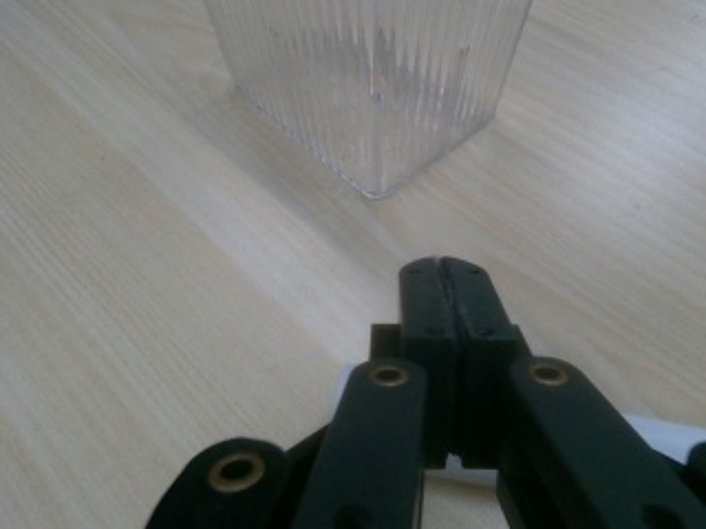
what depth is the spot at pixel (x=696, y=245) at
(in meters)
Approx. 0.177 m.
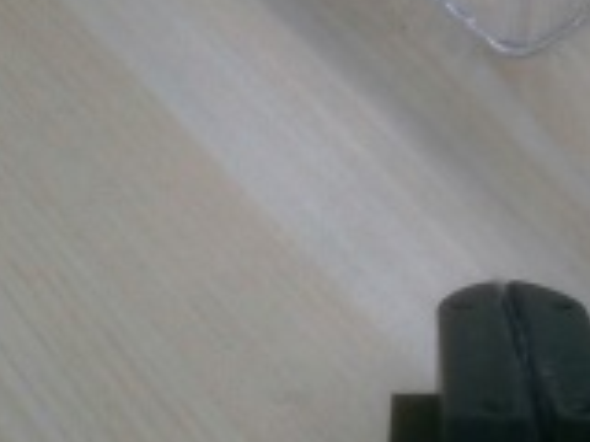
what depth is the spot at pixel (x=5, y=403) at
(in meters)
Approx. 0.135 m.
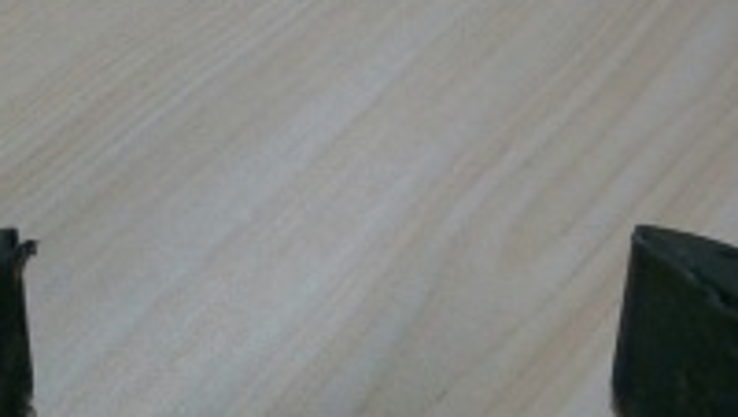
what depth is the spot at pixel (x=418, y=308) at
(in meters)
Approx. 0.150 m.
